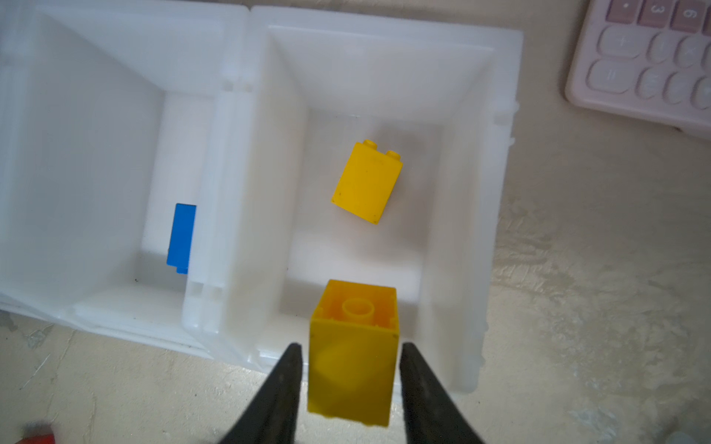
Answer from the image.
Operator: Numbering the items starting from the image's left edge, which gets number 1, the yellow lego located at (367, 182) or the blue lego located at (182, 238)?
Options: the blue lego | the yellow lego
Robot: the blue lego
Operator: An arrow drawn on the photo from the yellow lego located at (367, 182) to the blue lego located at (182, 238) points which way horizontally, left or right?
Options: left | right
Robot: left
